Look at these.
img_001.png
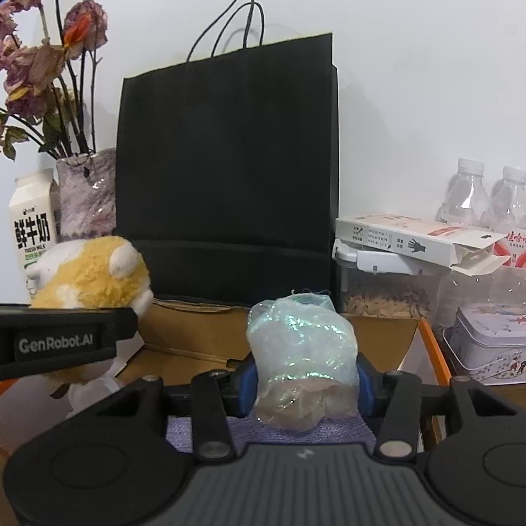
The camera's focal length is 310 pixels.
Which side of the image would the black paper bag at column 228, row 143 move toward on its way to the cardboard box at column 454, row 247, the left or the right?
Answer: right
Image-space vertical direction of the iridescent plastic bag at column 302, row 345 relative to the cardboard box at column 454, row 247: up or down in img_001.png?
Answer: down
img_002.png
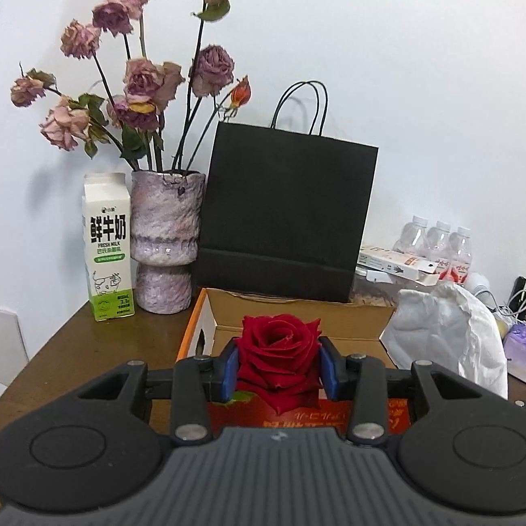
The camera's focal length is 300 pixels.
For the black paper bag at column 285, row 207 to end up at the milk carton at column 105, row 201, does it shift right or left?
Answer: left
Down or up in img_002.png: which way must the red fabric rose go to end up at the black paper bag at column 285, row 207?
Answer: up
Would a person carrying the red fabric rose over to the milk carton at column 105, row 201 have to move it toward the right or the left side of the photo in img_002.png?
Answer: left
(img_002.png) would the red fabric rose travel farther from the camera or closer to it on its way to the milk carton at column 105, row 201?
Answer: farther
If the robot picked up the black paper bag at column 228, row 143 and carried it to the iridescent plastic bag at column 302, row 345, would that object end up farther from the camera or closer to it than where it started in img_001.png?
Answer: closer
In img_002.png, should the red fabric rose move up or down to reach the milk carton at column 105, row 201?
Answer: up
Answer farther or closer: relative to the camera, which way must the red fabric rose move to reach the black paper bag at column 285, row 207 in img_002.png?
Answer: farther
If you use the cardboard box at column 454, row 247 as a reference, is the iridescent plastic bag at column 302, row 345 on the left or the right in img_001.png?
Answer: left
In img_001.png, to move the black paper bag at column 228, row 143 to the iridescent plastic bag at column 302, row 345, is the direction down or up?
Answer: down
